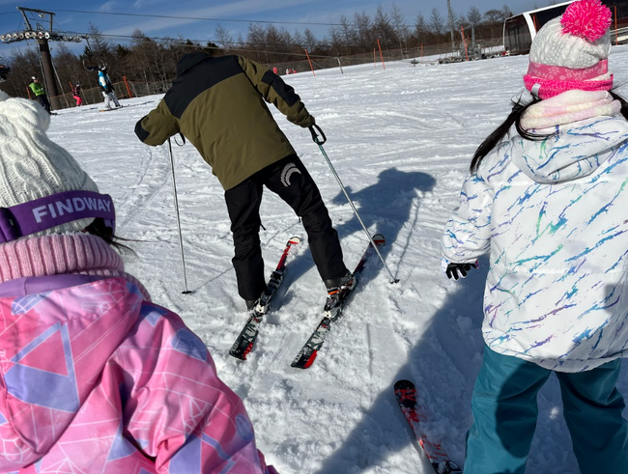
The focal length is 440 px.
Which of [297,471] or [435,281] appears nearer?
[297,471]

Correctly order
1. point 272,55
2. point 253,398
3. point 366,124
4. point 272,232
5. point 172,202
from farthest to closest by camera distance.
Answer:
1. point 272,55
2. point 366,124
3. point 172,202
4. point 272,232
5. point 253,398

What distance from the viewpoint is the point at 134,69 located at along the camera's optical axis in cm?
5069

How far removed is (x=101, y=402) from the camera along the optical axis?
0.88 metres

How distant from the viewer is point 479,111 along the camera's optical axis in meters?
8.38

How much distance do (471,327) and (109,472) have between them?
2282 mm

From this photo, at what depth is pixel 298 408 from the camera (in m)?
2.28

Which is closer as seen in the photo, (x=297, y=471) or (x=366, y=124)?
(x=297, y=471)

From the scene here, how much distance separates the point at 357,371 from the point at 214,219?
3.05m

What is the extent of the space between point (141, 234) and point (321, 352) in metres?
3.00

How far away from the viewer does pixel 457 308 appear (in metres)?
2.93

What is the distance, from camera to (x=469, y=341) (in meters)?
2.61

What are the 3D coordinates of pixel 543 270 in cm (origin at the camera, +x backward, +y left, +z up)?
(-136, -71, -10)

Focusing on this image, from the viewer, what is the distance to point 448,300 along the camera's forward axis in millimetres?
3014

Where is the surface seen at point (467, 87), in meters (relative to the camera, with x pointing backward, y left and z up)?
(-11.28, -3.91, 3.82)

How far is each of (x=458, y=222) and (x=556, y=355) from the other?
54 centimetres

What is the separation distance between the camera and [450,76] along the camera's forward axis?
13664 mm

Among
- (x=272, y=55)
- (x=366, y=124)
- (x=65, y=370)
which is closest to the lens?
(x=65, y=370)

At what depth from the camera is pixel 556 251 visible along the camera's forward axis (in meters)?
1.33

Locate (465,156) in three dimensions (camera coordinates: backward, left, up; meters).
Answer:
(-5.91, -2.02, 1.07)

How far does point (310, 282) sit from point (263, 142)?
1.22 m

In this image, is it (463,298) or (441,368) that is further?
(463,298)

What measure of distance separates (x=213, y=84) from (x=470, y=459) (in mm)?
2417
